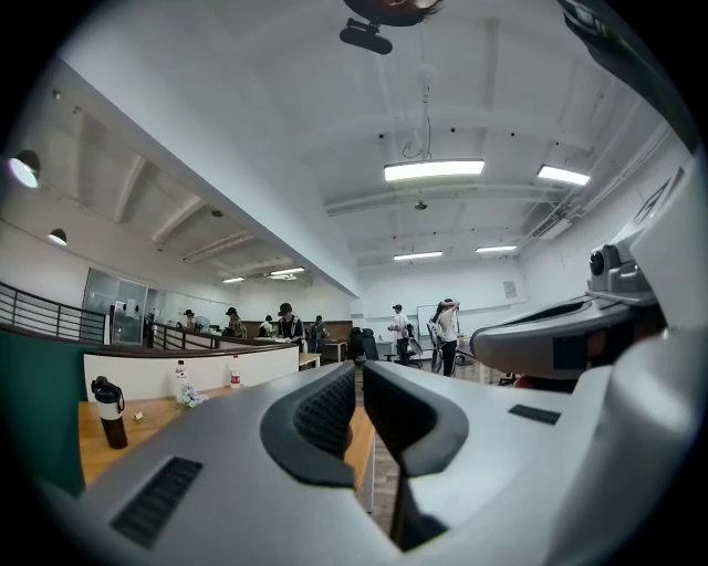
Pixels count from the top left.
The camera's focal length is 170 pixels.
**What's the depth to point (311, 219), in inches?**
about 96.8 in

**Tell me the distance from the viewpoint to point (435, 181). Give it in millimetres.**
about 2468 mm

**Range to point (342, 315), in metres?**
about 5.171 m

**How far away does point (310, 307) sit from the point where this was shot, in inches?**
about 211.2 in

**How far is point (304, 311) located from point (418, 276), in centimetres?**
about 383.0 cm

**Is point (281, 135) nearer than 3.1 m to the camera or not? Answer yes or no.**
yes

